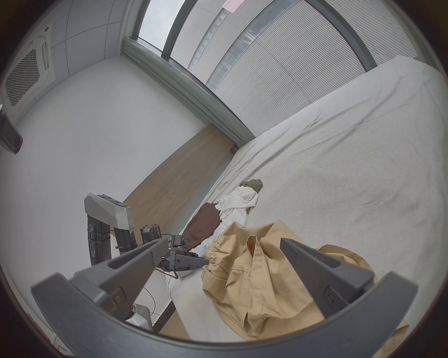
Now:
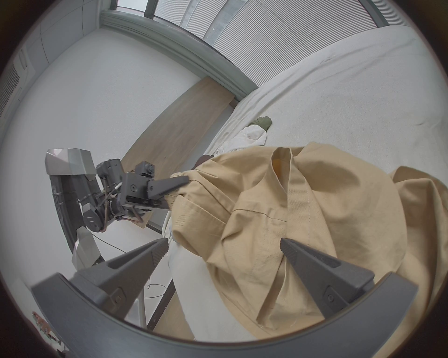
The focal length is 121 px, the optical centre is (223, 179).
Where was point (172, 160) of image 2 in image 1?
[176, 201]
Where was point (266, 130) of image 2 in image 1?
[257, 192]
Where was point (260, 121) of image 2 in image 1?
[253, 183]
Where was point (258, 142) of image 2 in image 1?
[250, 204]
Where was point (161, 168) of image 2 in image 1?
[165, 206]
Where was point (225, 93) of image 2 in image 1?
[226, 141]
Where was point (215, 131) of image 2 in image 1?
[216, 176]
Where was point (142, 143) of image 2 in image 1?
[151, 182]
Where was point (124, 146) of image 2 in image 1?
[133, 181]
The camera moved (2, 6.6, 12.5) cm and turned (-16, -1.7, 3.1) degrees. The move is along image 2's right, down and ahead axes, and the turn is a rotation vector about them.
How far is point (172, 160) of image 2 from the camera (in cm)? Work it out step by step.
In image 1: (176, 201)
Lens distortion: small
Corrected for the turn = (176, 201) rotated by (16, 1.7, -3.1) degrees = (181, 169)
Disparity in x = 181 - 172 = 9 px, too small to triangulate
Depth ≈ 84.6 cm
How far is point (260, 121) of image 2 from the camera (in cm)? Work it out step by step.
In image 1: (253, 183)
Lens distortion: too large to triangulate
Depth ≈ 37.9 cm
